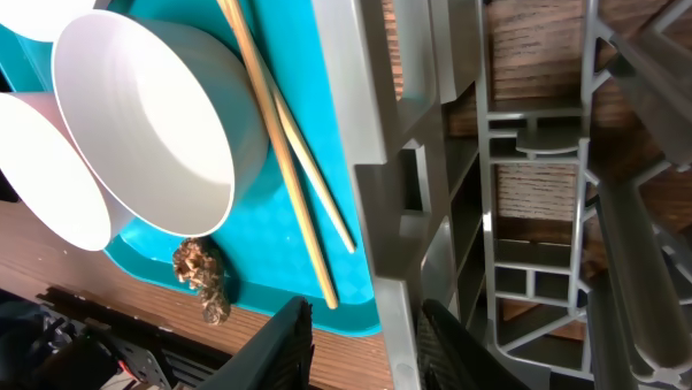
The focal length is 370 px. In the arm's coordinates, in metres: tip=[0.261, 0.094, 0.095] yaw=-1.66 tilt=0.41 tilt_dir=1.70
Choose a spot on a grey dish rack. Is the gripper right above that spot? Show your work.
Grey dish rack: at (377, 148)
Going straight down, the gripper lands at: (445, 163)
Gap right in the image: about 0.006 m, ignoring height (the point only appears left of the landing spot because of the viewpoint)
Gap up in the image: about 0.051 m
Image right, in the arm's axes = (cos(yaw), sin(yaw)) = (cos(-1.66), sin(-1.66)) = (-0.089, -0.996)
Image up, in the arm's axes = (-sin(yaw), cos(yaw)) = (0.996, -0.089)
Move = gap right * image right + gap up * image up = 0.006 * (-0.089, -0.996) + 0.051 * (0.996, -0.089) = (0.050, -0.011) m
New position = tip + move = (0.261, 0.094) + (0.050, -0.011) = (0.311, 0.083) m
Length of the move = sqrt(0.050^2 + (-0.011)^2) = 0.051 m
Lined up (within 0.02 m)? 0.051 >= 0.02, so no
